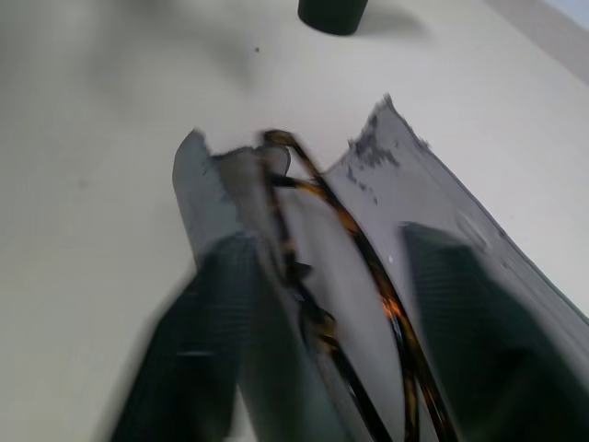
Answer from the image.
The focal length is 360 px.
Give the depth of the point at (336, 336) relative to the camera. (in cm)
Close to 14.5 cm.
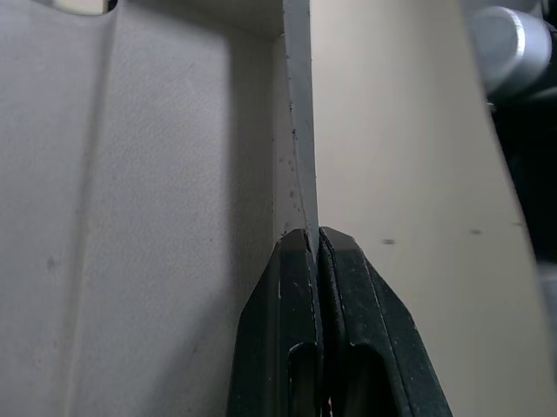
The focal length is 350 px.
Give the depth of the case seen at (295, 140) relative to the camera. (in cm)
Close to 10.5 cm.
